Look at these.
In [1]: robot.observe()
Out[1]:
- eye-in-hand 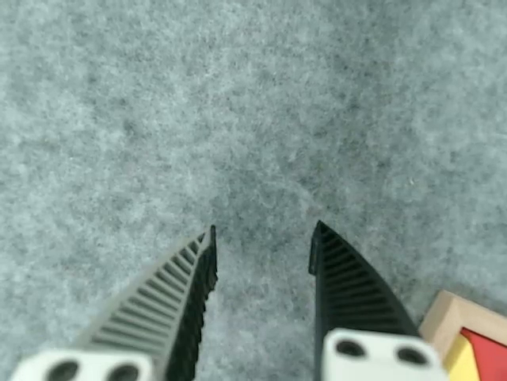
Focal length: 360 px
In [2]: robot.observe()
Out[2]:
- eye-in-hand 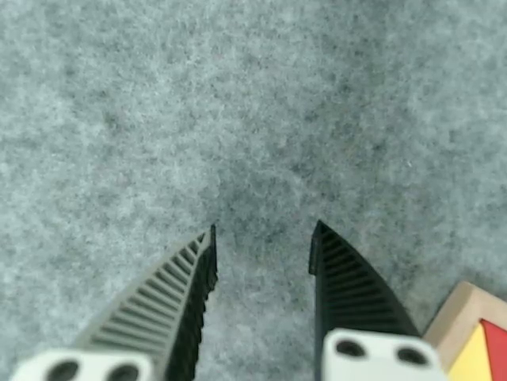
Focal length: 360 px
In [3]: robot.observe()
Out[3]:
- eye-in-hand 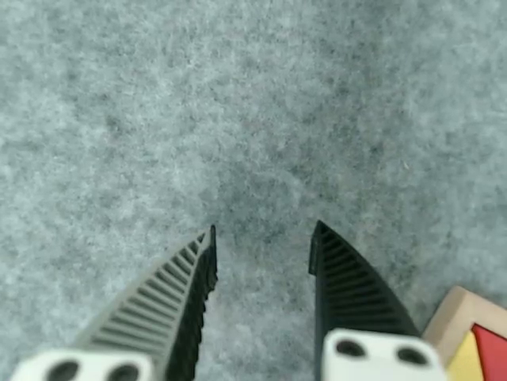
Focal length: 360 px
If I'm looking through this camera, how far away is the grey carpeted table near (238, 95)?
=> 0.128 meters
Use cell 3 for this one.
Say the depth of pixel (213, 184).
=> 0.132 meters
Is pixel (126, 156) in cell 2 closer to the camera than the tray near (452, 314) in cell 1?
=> Yep
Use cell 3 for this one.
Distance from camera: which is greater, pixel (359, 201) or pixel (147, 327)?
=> Pixel (359, 201)
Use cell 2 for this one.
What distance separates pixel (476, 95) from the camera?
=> 0.136 meters
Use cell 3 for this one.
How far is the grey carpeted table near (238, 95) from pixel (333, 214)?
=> 0.057 meters
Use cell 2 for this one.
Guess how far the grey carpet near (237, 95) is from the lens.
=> 0.126 meters
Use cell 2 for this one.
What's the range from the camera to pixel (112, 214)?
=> 0.127 meters
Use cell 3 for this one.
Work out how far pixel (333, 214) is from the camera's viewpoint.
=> 0.139 meters
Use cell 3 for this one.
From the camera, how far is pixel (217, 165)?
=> 0.131 meters
